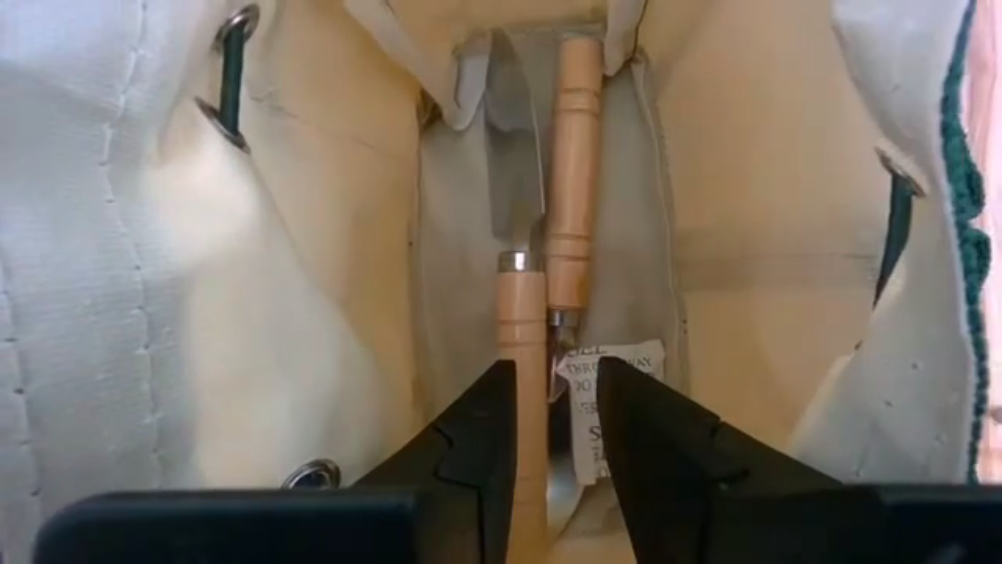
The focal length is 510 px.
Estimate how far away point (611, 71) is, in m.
0.17
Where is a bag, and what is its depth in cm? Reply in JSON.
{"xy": [248, 292], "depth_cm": 7.1}
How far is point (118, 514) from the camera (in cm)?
3.5
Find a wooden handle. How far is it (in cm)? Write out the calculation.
Pixel: (580, 86)
Endpoints: (566, 310), (583, 38)
Apparent size = √((583 - 566)² + (310 - 38)²) = 273 px
Actual size ≈ 8.7 cm
Distance = focal length · actual size / apparent size = 510 · 8.7 / 273 = 16.3 cm
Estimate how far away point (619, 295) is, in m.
0.18
